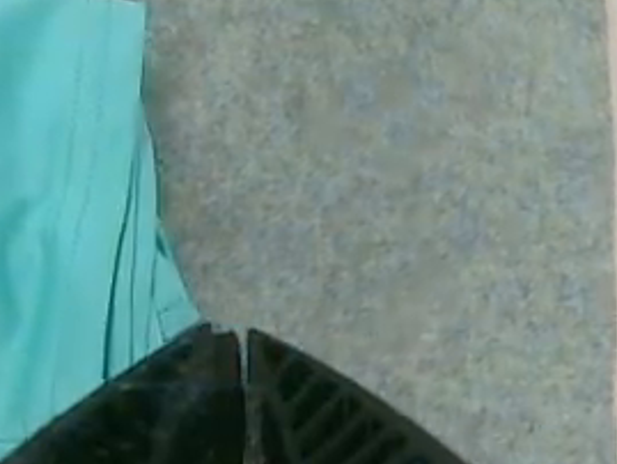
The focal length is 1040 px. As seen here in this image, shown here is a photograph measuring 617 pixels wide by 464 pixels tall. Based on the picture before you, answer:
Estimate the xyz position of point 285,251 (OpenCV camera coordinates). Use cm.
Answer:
(-0.8, 0.7, 37.1)

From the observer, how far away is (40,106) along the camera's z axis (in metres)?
0.291

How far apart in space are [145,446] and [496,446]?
1.060 ft

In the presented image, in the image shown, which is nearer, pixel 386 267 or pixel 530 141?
pixel 386 267

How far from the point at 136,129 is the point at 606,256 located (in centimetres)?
24.5

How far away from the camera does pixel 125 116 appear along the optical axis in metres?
0.299

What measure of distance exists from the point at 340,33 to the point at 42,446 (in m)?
0.307

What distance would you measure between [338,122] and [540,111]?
0.352 ft

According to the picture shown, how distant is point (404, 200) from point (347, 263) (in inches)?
1.48

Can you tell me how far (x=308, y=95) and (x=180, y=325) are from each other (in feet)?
0.398

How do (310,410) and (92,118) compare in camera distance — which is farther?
(92,118)

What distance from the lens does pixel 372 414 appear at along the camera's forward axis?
115 mm

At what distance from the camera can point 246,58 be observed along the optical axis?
0.372 m

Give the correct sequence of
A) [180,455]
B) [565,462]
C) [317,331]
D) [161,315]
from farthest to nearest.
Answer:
[565,462] > [317,331] > [161,315] > [180,455]

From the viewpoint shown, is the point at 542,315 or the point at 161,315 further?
the point at 542,315

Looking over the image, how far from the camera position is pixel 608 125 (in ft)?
1.546

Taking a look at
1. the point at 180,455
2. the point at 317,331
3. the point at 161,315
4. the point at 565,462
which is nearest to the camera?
the point at 180,455

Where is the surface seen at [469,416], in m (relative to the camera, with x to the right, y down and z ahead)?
(0.063, 0.072, 0.407)

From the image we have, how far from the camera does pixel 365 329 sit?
386 millimetres

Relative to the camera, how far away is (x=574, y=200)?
17.84 inches

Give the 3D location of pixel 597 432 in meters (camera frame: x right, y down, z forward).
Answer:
(0.123, 0.085, 0.444)

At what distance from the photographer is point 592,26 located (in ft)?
1.555

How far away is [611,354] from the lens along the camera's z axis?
0.454m
